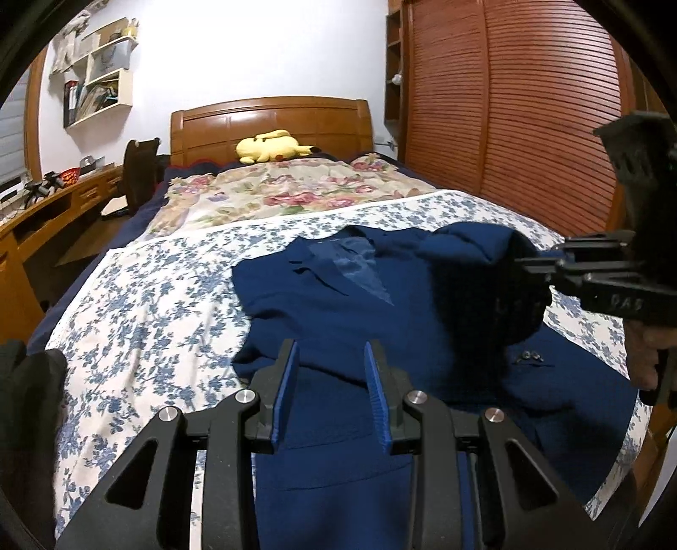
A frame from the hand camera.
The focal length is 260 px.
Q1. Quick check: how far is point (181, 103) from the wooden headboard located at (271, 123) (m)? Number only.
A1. 0.69

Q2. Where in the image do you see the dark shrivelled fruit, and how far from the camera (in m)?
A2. not found

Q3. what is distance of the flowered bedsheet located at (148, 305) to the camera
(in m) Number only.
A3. 0.38

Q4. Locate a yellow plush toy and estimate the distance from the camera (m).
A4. (271, 146), 1.39 m

